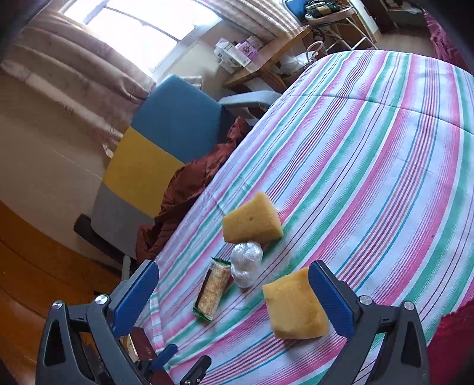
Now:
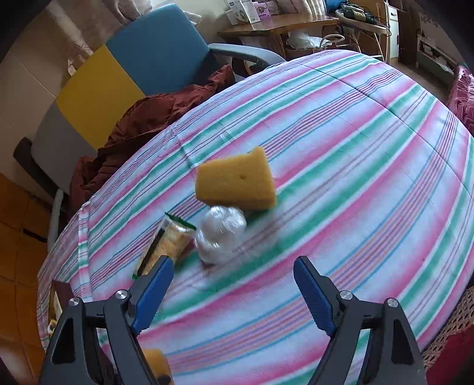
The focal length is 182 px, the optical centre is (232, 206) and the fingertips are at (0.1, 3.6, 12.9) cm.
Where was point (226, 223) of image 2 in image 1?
[246, 254]
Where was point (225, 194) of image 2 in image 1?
[243, 234]
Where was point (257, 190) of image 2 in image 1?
[262, 226]
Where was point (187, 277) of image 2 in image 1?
[231, 302]
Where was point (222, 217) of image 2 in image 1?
[243, 251]
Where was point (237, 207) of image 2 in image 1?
[253, 241]
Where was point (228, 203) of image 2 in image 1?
[246, 239]
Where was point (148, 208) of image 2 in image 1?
[200, 257]
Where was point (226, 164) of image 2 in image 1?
[240, 211]
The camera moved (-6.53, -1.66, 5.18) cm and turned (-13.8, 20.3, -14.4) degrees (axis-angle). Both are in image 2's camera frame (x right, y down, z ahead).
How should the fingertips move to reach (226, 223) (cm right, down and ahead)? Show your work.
Same point in image 1: (246, 254)
Lens distortion: small
Corrected for the turn = (246, 254) rotated by (13.8, -20.3, 14.4) degrees = (174, 204)
Parallax in x = 174 - 226 = -52 px
Pixels from centre = 174 - 232 = -58 px
Depth = (focal length * move right - pixels from centre * move ahead) / parallax = (182 * (-6.53) - (-58) * 5.18) / (-52) = (-1188.46 - (-300.44)) / (-52) = -888.02 / (-52) = 17.1 cm
Right of the camera = (x - centre x) * depth / focal length = (226 - 232) * 17.1 / 182 = -0.6 cm
Down from the camera = (y - centre y) * depth / focal length = (223 - 206) * 17.1 / 182 = 1.6 cm
Offset = (right, down, depth) - fingertips = (-0.6, 1.6, 17.1) - (0.1, 3.6, 12.9) = (-0.7, -2.0, 4.2) cm
Is that point where the fingertips would close? no
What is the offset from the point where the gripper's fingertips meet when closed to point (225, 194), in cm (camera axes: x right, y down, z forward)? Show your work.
Same point in image 1: (243, 234)
Lens distortion: small
Corrected for the turn = (243, 234) rotated by (13.8, -20.3, 14.4) degrees = (175, 184)
Parallax in x = 175 - 225 = -50 px
Pixels from centre = 175 - 232 = -57 px
Depth = (focal length * move right - pixels from centre * move ahead) / parallax = (182 * (-6.53) - (-57) * 5.18) / (-50) = (-1188.46 - (-295.26)) / (-50) = -893.2 / (-50) = 17.9 cm
Right of the camera = (x - centre x) * depth / focal length = (225 - 232) * 17.9 / 182 = -0.7 cm
Down from the camera = (y - centre y) * depth / focal length = (194 - 206) * 17.9 / 182 = -1.2 cm
Offset = (right, down, depth) - fingertips = (-0.7, -1.2, 17.9) - (0.1, 3.6, 12.9) = (-0.8, -4.8, 5.0) cm
Is that point where the fingertips would close? no
